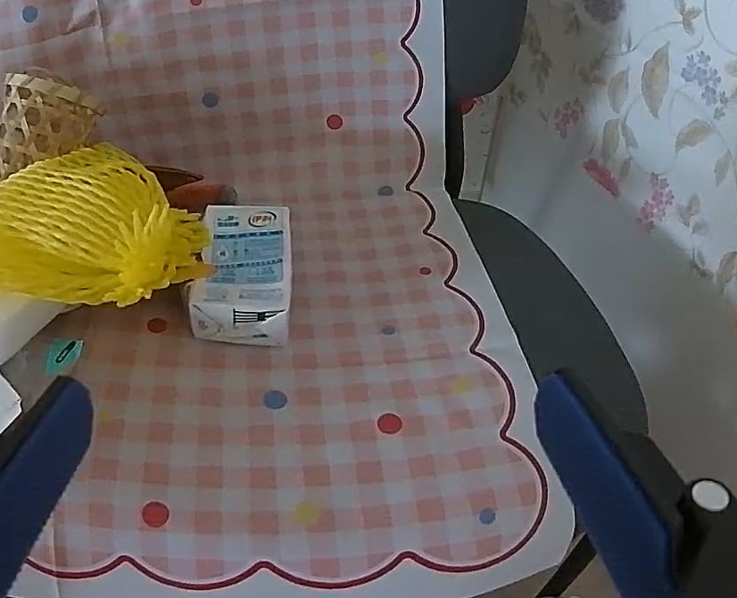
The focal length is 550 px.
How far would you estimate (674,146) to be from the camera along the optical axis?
525mm

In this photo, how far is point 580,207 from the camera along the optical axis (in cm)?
71.1

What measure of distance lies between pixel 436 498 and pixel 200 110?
0.378 m

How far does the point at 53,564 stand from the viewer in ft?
0.815

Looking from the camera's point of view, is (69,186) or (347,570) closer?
(347,570)

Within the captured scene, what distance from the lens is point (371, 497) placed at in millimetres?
298

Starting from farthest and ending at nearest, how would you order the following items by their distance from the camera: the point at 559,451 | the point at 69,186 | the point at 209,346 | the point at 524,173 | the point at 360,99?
the point at 524,173 → the point at 360,99 → the point at 209,346 → the point at 69,186 → the point at 559,451

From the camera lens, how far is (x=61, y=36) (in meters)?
0.378

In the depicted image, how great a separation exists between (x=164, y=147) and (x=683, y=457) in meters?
0.688

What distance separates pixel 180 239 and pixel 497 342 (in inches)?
8.85

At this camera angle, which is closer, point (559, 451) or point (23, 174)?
point (559, 451)

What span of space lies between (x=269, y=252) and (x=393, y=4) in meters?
0.247

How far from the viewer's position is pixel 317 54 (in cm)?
44.9

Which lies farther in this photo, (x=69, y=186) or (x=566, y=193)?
(x=566, y=193)

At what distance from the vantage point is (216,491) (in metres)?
0.288

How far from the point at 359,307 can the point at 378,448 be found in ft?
0.401

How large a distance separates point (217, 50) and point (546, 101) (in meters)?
0.493

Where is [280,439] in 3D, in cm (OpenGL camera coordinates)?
(-5.1, -8.5, -31.8)

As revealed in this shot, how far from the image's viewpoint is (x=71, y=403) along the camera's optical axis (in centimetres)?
9.7

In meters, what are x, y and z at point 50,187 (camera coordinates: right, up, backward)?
(-0.204, 0.068, -0.306)

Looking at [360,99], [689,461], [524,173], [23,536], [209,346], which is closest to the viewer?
[23,536]

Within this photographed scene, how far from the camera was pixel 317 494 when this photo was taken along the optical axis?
296 mm

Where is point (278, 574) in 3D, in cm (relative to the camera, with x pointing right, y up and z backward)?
(-4.4, -14.9, -26.7)
